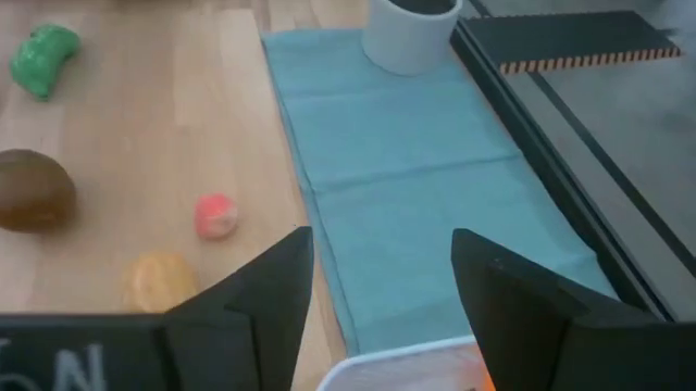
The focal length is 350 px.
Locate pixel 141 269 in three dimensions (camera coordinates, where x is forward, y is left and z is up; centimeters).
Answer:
(22.4, 13.1, -4.9)

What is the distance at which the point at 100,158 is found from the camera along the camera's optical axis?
0.301 meters

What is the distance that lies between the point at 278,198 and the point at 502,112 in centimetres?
26.2

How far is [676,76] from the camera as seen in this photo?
2043 mm

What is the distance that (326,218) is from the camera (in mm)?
295

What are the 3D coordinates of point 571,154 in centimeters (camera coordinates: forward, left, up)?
(159.8, -102.5, 17.4)

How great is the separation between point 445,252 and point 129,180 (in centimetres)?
26.9

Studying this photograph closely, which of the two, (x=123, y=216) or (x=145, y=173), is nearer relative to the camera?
(x=123, y=216)

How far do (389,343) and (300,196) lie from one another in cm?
13.8

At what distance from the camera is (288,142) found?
33.5cm

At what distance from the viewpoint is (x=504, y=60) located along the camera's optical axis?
1830 mm

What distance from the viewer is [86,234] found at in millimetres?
264

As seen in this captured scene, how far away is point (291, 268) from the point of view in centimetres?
8.4

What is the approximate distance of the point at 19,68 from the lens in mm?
312

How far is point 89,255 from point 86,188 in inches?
2.42

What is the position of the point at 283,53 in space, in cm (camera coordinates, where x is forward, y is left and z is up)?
(39.9, 7.2, 15.8)

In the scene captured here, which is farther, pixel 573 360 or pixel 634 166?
pixel 634 166

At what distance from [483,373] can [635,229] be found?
1.613 meters

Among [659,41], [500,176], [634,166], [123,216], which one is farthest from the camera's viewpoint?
[659,41]

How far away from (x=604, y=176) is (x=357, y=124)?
1.650 m

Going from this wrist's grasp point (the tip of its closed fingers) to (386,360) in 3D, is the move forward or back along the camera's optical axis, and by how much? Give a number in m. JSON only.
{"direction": "forward", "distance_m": 0.060}

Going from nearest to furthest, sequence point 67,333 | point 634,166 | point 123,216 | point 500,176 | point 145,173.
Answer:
point 67,333
point 123,216
point 145,173
point 500,176
point 634,166

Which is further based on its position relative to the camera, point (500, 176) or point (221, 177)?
point (500, 176)

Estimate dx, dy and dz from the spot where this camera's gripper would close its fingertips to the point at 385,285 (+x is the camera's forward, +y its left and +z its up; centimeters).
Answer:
(16.2, -1.9, -5.2)

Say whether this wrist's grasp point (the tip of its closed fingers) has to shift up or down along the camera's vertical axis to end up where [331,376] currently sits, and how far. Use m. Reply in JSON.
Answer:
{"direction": "down", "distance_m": 0.063}

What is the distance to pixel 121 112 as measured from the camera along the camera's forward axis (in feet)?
1.083

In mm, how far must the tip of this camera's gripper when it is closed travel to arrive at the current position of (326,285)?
169
